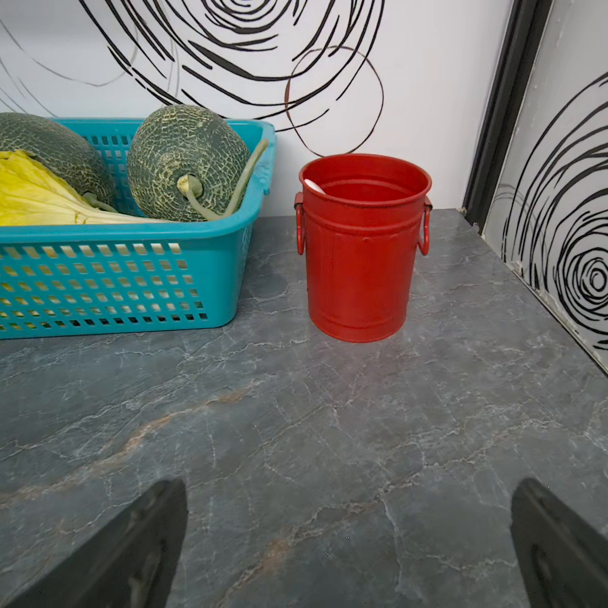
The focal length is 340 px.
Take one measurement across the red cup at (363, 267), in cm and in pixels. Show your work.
True size ≈ 14.8 cm
Edges: (363, 154), (363, 342)
Size in the image = 342 - 154 = 188 px
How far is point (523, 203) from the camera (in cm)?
43.5
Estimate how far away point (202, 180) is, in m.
0.313
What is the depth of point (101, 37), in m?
0.359
